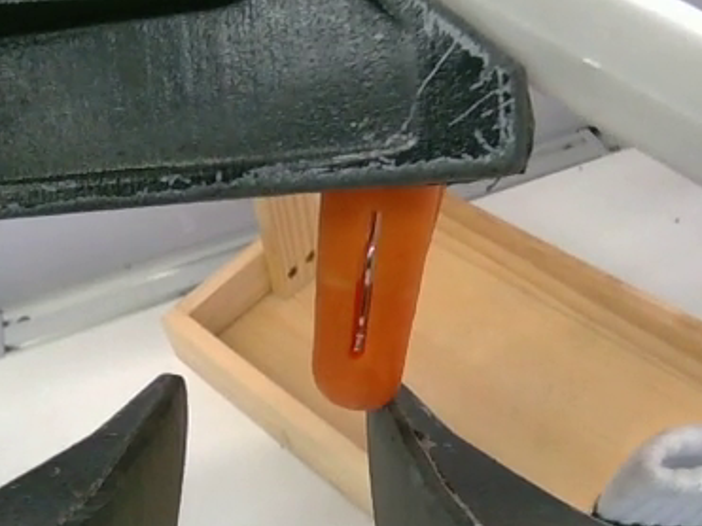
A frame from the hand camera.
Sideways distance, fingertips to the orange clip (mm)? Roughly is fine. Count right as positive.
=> +14
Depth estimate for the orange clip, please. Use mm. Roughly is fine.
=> 92
